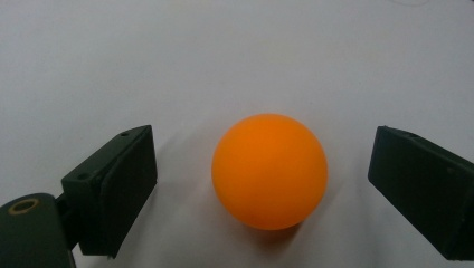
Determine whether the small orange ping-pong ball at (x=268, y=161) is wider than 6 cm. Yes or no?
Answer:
no
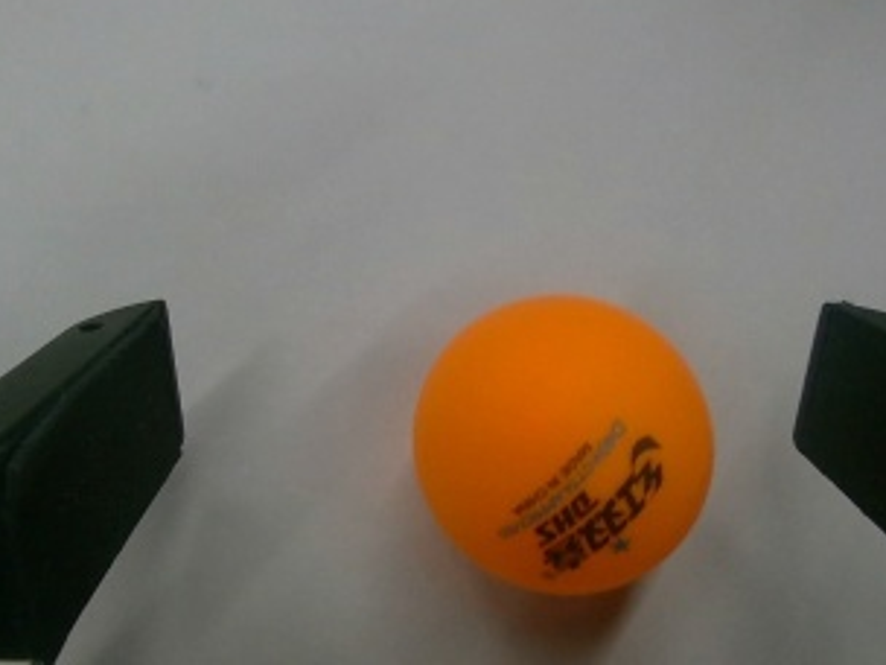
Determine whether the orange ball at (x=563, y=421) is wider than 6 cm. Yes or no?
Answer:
no
